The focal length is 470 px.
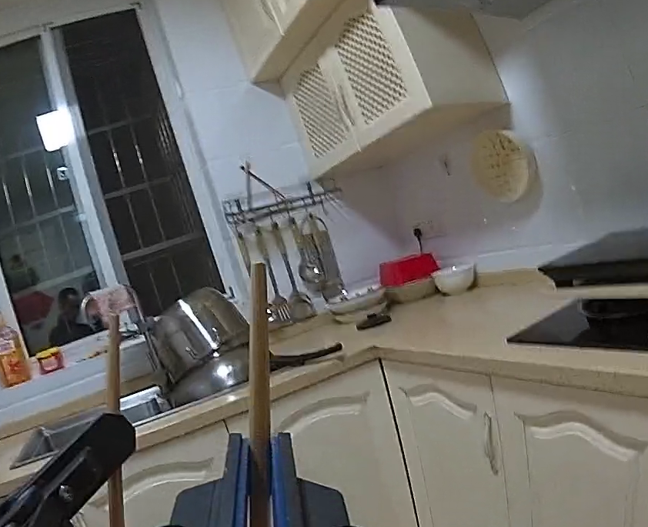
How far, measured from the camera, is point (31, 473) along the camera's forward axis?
834 millimetres

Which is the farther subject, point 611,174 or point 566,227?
point 566,227

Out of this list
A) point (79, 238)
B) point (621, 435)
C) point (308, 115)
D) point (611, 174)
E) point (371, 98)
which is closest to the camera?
point (621, 435)

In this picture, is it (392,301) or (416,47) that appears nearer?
(416,47)

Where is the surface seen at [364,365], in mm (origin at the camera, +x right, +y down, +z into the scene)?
(106, 259, 1199)

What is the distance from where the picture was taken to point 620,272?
0.688 metres

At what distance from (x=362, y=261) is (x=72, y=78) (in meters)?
1.367

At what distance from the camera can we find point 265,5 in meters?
1.467

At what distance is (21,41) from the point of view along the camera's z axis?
1505 mm

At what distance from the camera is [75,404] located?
1.383 meters

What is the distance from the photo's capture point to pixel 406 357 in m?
1.089

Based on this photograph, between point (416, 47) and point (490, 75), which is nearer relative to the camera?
point (416, 47)

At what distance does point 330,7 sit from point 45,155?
44.49 inches

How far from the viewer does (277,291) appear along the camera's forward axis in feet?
5.660

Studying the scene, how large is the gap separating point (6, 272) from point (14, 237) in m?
0.132

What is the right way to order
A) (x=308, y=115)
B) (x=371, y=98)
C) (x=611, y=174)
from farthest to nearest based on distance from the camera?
1. (x=308, y=115)
2. (x=371, y=98)
3. (x=611, y=174)

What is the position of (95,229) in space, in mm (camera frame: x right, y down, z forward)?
(-808, -140, 1565)

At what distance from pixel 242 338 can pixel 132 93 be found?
1087mm

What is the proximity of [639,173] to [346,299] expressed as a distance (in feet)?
3.524

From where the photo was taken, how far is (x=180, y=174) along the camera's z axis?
1.722m

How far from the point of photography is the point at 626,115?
3.150ft

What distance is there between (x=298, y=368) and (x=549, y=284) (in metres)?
0.746

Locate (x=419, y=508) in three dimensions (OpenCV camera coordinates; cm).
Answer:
(29.4, 68.6, 121.3)
